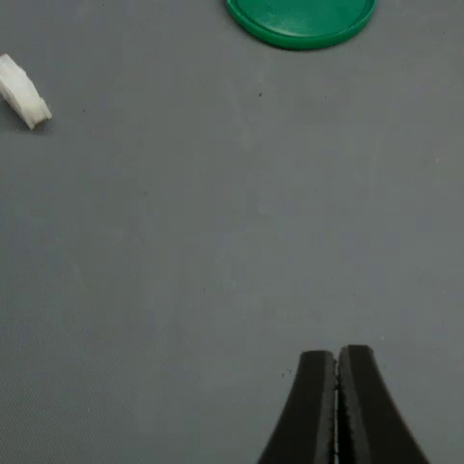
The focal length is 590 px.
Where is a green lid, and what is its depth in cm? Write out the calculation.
Location: (299, 24)
Endpoints: (240, 24), (365, 24)
Apparent span = 365 - 240 = 125 px
Actual span ≈ 7.1 cm
Distance = focal length * actual span / apparent span = 590 * 7.1 / 125 = 33.5 cm
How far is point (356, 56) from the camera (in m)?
0.33
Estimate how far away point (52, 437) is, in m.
0.22
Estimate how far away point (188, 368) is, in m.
0.24
